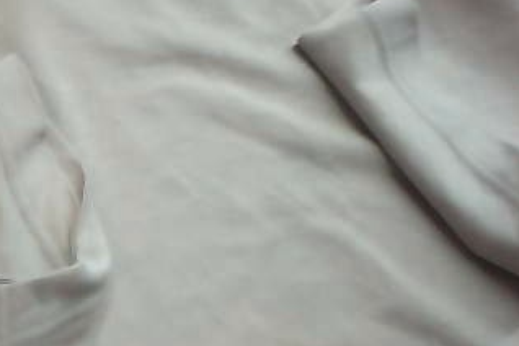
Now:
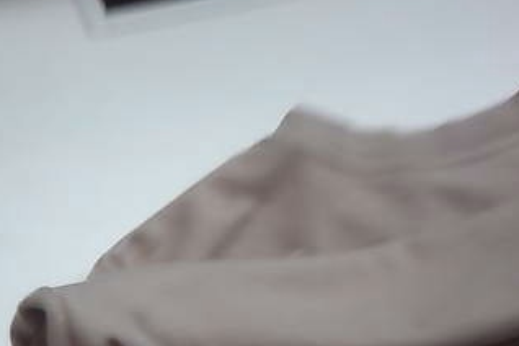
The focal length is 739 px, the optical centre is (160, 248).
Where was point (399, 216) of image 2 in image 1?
[122, 13]
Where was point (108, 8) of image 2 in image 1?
out of view
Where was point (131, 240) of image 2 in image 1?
out of view
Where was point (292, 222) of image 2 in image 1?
[3, 17]
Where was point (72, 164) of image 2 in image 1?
out of view
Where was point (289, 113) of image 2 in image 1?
out of view
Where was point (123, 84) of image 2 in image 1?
out of view
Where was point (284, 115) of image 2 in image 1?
out of view
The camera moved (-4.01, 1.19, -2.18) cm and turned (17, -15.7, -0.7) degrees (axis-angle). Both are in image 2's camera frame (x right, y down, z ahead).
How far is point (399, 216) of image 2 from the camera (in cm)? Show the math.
Same point in image 1: (122, 13)
Lens distortion: small
Corrected for the turn = (122, 13) rotated by (-17, 15.7, 0.7) degrees = (327, 239)
Shift in x = 327 - 399 = -72 px
Pixels from centre = 327 - 160 = 167 px
Depth = (focal length * move right - pixels from centre * move ahead) / shift = (739 * (-4.01) - 167 * (-2.18)) / (-72) = (-2963.39 - (-364.06)) / (-72) = -2599.33 / (-72) = 36.1 cm
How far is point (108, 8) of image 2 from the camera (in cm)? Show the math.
Same point in image 1: out of view, so can't triangulate
Depth by eye: about 42.1 cm
